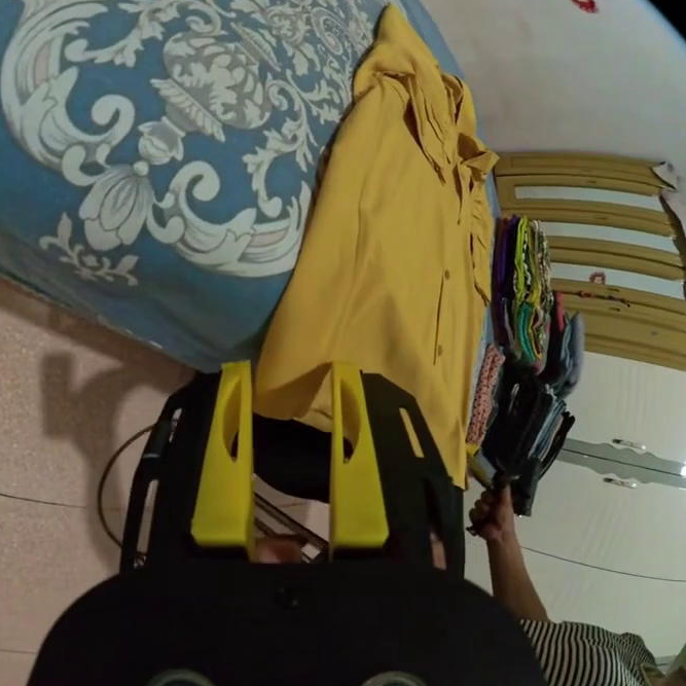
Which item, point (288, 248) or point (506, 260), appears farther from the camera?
point (506, 260)

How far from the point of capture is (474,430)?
0.930 meters

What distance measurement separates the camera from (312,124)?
19.8cm

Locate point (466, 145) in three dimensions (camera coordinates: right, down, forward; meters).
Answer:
(0.319, -0.479, 0.592)

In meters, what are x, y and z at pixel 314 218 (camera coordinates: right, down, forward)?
(-0.018, -0.087, 0.193)

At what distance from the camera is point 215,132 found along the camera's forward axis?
12.8 centimetres

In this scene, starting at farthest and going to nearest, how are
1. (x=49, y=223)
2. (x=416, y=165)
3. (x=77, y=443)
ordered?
(x=77, y=443) > (x=416, y=165) > (x=49, y=223)

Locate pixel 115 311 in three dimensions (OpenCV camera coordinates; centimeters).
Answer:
(-19.0, -3.2, 19.4)

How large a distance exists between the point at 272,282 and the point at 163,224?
75 millimetres

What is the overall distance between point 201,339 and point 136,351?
0.564 metres

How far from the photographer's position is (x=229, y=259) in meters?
0.152

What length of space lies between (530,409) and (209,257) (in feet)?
5.058

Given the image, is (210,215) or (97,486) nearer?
(210,215)

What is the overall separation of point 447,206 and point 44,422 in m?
0.983

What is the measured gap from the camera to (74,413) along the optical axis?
48.5 cm

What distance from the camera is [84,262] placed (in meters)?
0.118

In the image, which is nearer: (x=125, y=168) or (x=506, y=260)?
(x=125, y=168)

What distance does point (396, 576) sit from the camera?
0.048 metres

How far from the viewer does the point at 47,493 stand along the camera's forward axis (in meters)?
0.401

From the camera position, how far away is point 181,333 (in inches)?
9.00

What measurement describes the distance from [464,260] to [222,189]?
0.570 m

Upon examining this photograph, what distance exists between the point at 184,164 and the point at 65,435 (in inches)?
29.74

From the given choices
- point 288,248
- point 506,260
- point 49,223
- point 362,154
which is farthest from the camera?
point 506,260
